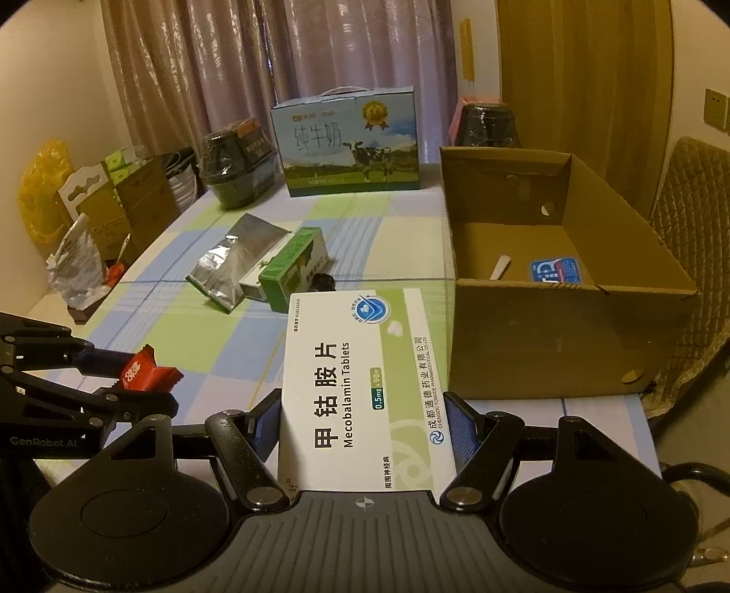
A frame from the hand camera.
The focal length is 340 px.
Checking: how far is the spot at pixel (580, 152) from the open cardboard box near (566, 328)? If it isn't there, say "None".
As the crow flies, the spot at pixel (580, 152) to the open cardboard box near (566, 328) is 0.704m.
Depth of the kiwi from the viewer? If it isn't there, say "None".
None
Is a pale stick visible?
Yes
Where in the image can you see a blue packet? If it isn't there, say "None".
(555, 269)
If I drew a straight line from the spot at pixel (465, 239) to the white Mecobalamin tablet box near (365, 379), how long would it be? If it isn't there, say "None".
The vector from the spot at pixel (465, 239) to the white Mecobalamin tablet box near (365, 379) has a length of 0.402m.
